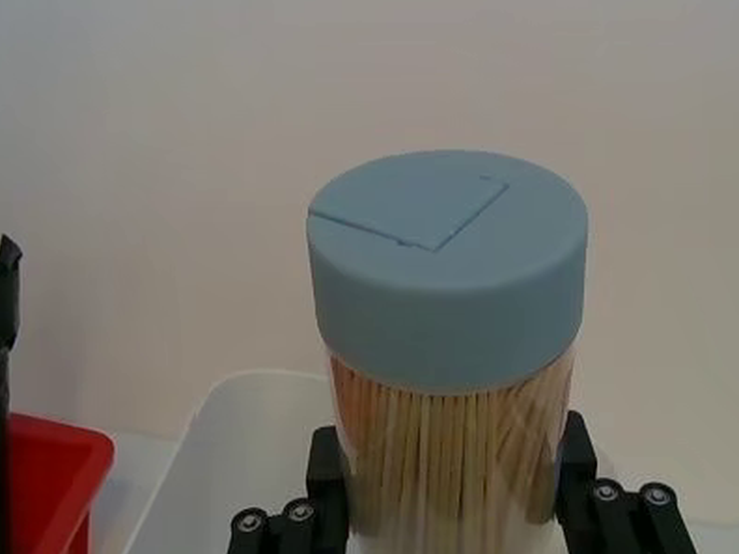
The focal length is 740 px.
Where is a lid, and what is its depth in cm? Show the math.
Position in the image: (445, 250)
Edge pixels: (312, 271), (583, 271)
Apparent span = 583 − 312 = 271 px
Actual span ≈ 4.1 cm
Distance = focal length × actual span / apparent span = 740 × 4.1 / 271 = 11.2 cm
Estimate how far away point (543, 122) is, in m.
0.388
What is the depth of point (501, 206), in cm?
11.8
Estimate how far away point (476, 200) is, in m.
0.118
